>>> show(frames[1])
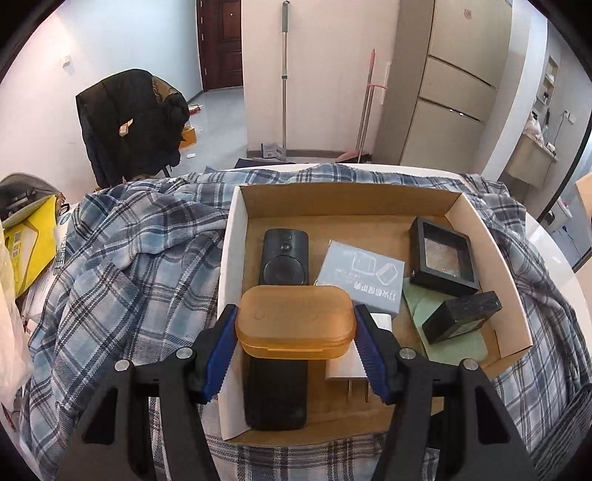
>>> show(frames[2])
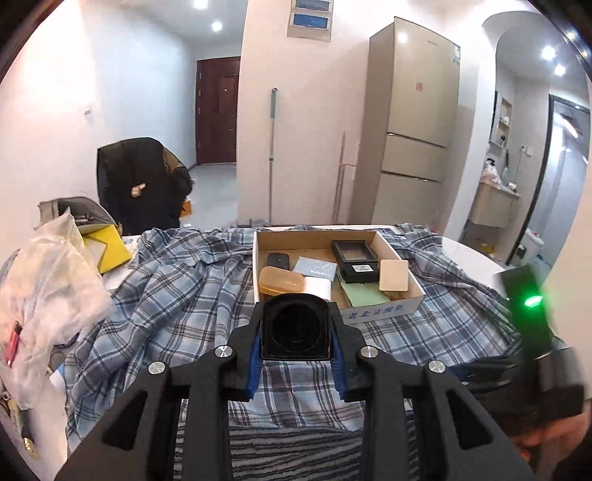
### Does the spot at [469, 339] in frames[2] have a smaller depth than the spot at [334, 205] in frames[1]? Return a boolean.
false

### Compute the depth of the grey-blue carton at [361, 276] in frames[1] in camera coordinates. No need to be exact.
~16cm

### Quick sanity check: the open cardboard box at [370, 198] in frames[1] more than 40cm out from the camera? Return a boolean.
false

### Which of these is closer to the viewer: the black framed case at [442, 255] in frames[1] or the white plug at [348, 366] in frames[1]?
the white plug

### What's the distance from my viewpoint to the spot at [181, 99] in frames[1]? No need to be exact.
~91cm

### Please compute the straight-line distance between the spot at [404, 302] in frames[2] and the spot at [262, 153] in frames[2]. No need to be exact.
~160cm

